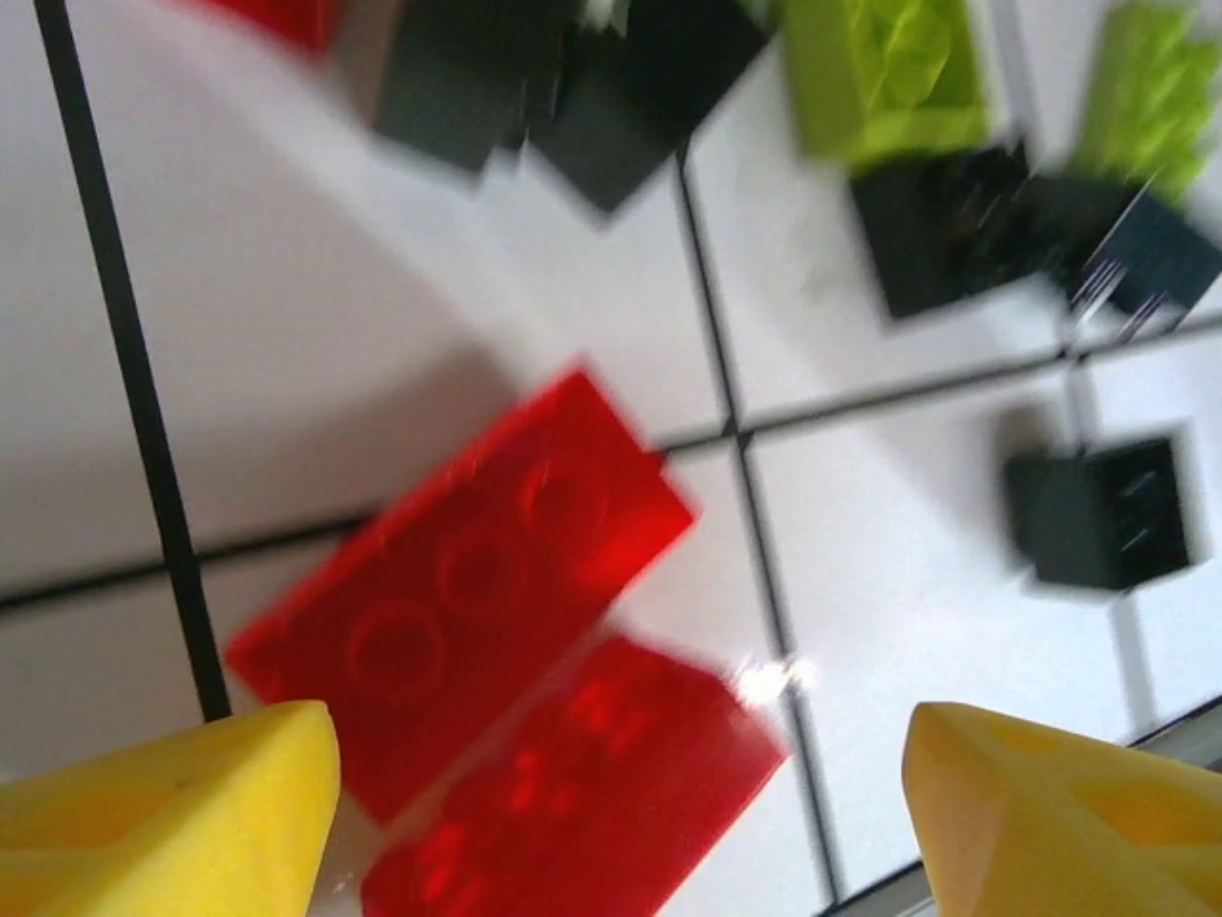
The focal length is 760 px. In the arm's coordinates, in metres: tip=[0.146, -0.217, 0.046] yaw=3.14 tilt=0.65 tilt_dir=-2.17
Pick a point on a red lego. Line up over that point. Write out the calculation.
Red lego: pixel (461, 597)
Spot straight below the gripper: (526, 673)
Gap right in the image ≈ -0.015 m
Gap up in the image ≈ 0.016 m
Image right, in the arm's axes = (cos(yaw), sin(yaw)) = (cos(3.14), sin(3.14)) = (-1.000, 0.002)
Image up, in the arm's axes = (-sin(yaw), cos(yaw)) = (-0.002, -1.000)
Move = gap right × image right + gap up × image up = -0.015 × (-1.000, 0.002) + 0.016 × (-0.002, -1.000) = (0.015, -0.016) m
New position = tip + move = (0.146, -0.217) + (0.015, -0.016) = (0.161, -0.233) m
Length of the move = √(0.015² + (-0.016)²) = 0.022 m
Lined up already (within 0.02 m)? 0.022 ≥ 0.02, so no
